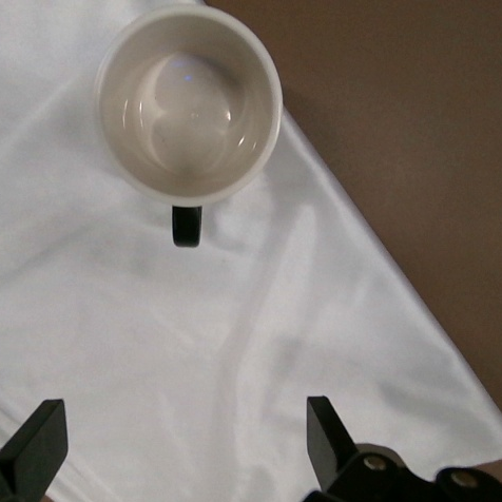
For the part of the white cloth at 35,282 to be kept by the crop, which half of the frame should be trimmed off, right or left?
right
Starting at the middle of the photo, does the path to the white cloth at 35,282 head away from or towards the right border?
away from
